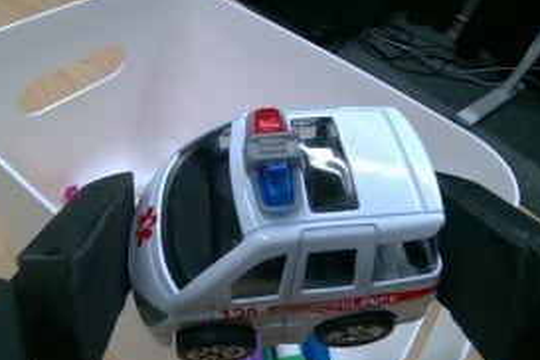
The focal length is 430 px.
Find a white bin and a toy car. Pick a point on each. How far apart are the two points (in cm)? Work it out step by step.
White bin: at (214, 64), depth ≈ 32.1 cm
Toy car: at (287, 224), depth ≈ 7.4 cm
Difference across the image ≈ 9.2 cm
Depth difference = 32.1 − 7.4 = 24.7 cm
Total distance = √(difference across the image² + depth difference²) = √(9.2² + 24.7²) = 26.4 cm
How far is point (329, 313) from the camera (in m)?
0.08
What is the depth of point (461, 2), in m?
2.01
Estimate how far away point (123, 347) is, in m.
0.23
